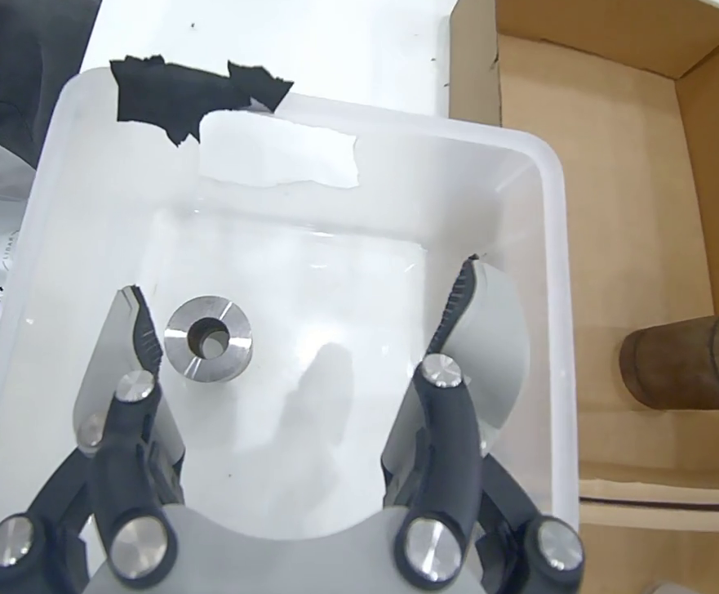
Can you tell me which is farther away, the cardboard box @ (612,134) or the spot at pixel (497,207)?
the cardboard box @ (612,134)

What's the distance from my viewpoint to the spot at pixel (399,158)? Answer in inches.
6.8 in

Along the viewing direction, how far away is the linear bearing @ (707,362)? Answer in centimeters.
21.2 cm

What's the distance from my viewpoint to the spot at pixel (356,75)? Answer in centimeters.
27.1 cm

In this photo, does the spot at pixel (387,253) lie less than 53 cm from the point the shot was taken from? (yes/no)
yes

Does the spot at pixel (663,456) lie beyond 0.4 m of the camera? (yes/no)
no

